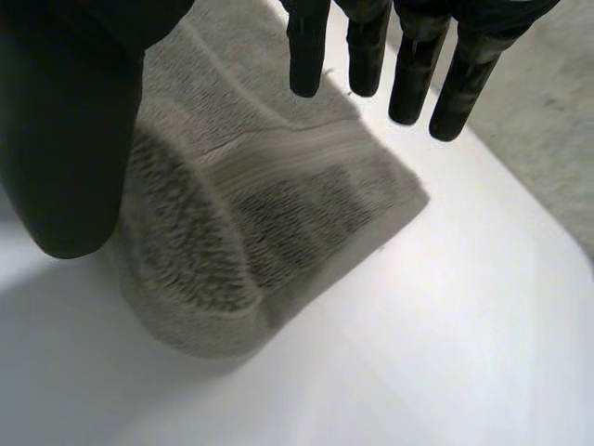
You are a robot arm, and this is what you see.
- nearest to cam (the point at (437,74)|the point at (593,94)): point at (593,94)
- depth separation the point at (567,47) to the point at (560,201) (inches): 3.1
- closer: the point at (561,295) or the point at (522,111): point at (561,295)
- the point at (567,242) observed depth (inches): 22.5
